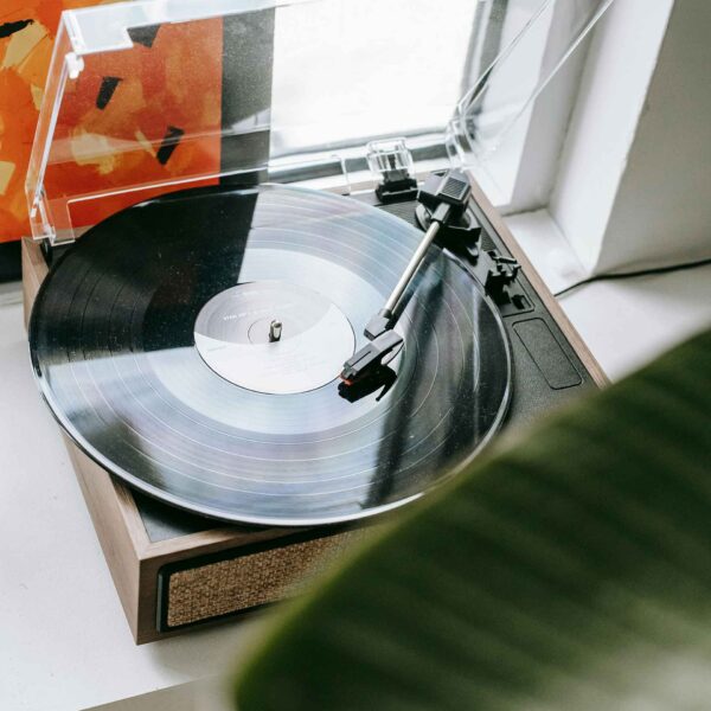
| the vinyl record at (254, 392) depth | 102 cm |
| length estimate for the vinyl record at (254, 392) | 30 cm |
